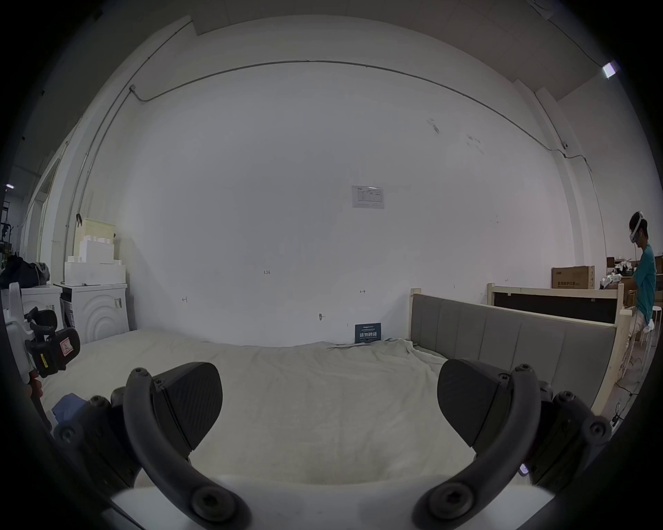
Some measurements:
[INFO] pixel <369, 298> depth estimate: 125.6 centimetres.
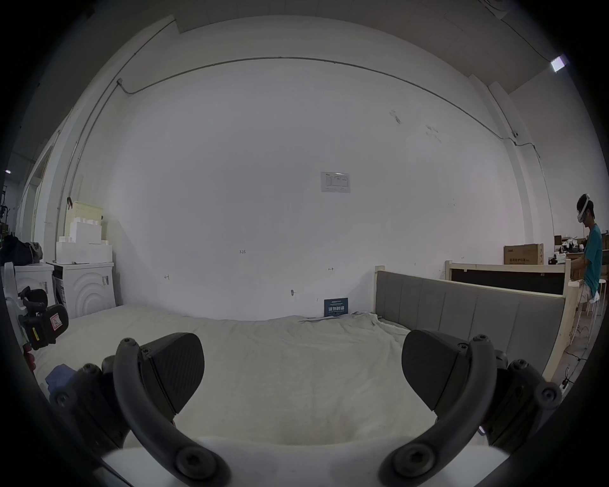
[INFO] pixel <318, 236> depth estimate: 125.6 centimetres.
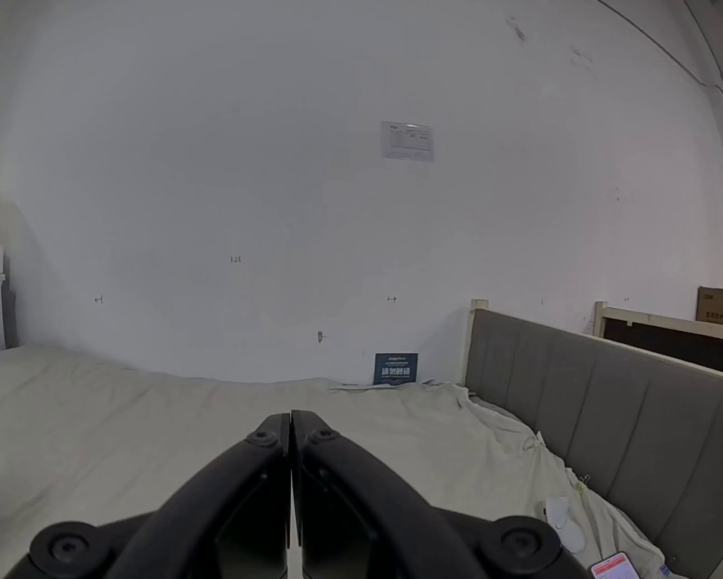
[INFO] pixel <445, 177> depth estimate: 125.8 centimetres.
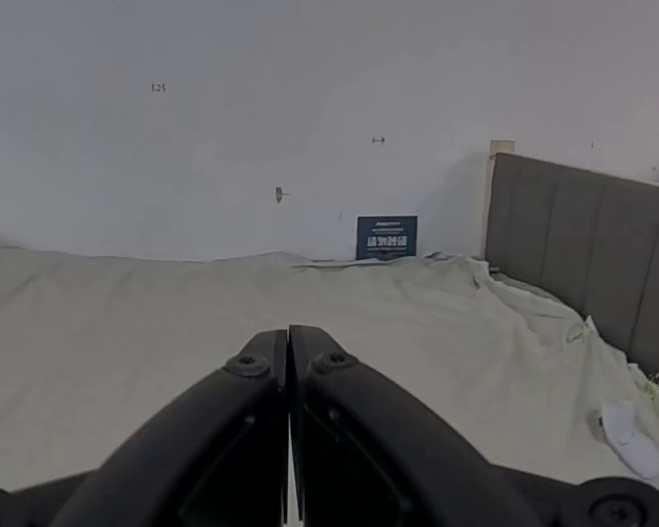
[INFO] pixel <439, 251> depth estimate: 136.2 centimetres.
